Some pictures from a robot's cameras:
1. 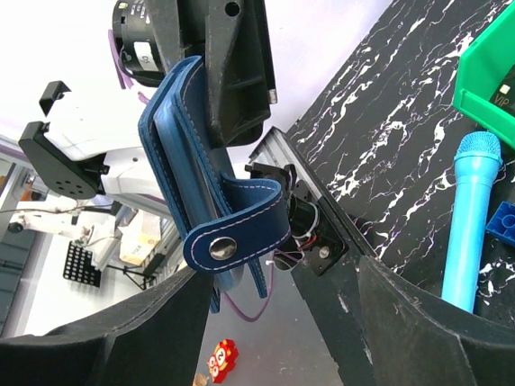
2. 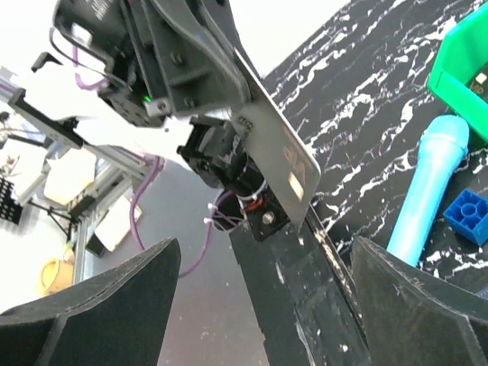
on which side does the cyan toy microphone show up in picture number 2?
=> right
